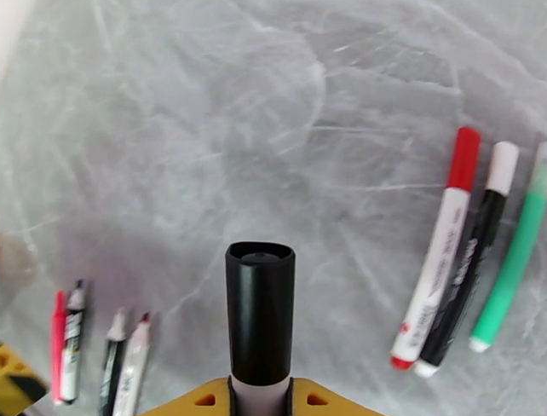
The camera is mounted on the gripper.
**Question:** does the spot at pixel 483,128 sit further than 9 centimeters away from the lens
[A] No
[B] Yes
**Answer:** [B]

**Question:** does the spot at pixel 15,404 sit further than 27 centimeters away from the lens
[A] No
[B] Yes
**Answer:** [A]

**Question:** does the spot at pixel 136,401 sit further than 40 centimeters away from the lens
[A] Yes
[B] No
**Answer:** [B]

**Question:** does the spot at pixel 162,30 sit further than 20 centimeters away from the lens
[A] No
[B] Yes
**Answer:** [B]

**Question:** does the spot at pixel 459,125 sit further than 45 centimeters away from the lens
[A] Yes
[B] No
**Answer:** [B]

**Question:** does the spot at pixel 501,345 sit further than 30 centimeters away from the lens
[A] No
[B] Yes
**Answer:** [A]

